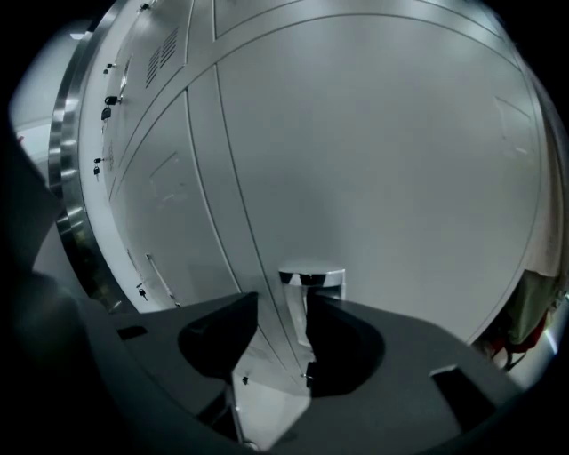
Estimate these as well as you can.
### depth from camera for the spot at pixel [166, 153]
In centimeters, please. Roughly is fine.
8

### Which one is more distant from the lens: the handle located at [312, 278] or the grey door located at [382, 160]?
handle

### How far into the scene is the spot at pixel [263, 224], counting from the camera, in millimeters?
76

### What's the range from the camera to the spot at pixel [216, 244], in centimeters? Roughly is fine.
10

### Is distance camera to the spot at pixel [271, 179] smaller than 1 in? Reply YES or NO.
NO

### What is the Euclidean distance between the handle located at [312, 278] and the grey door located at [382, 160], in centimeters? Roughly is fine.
8

